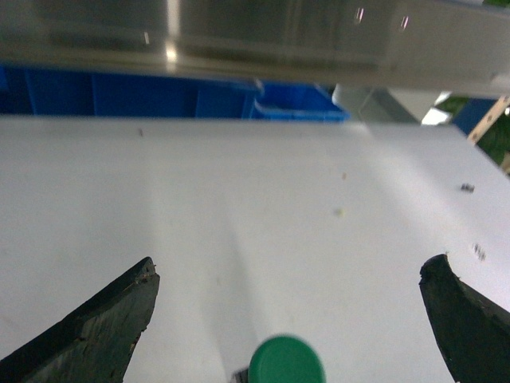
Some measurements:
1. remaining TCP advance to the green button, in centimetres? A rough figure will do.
~2 centimeters.
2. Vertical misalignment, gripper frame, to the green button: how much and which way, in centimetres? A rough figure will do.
Down: 9 centimeters.
